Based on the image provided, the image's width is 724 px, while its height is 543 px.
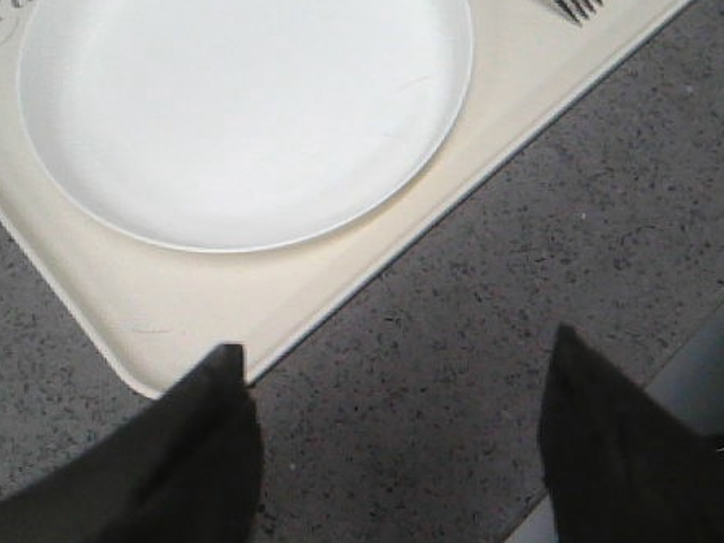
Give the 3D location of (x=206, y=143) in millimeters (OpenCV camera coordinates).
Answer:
(-63, -52, 324)

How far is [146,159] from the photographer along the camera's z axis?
0.324 metres

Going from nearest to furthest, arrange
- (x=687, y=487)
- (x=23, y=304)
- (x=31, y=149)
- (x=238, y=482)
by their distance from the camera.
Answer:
1. (x=687, y=487)
2. (x=238, y=482)
3. (x=23, y=304)
4. (x=31, y=149)

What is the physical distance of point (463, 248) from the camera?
301mm

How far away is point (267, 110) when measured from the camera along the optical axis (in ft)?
1.073

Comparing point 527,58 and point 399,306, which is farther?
point 527,58

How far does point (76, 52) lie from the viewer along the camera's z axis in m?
0.341

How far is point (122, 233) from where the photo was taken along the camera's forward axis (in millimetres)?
312

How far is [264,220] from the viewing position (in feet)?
1.011

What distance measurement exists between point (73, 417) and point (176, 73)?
0.474 feet

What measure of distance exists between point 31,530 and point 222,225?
0.242 m

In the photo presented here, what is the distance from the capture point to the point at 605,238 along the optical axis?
0.296 meters

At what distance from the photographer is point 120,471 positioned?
8.0cm

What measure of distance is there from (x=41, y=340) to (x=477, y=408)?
0.162m

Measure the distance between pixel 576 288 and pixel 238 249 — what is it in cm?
12.6

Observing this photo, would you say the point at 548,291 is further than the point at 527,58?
No

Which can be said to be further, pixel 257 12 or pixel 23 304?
pixel 257 12

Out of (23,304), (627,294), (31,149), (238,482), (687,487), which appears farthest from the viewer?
(31,149)

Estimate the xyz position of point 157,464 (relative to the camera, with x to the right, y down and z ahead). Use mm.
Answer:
(-20, 19, 82)

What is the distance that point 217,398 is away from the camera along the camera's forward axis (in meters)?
0.097

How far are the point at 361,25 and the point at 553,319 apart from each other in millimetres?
151

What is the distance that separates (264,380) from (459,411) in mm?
71

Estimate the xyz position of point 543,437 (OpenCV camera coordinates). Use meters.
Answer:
(0.027, 0.025, 0.119)
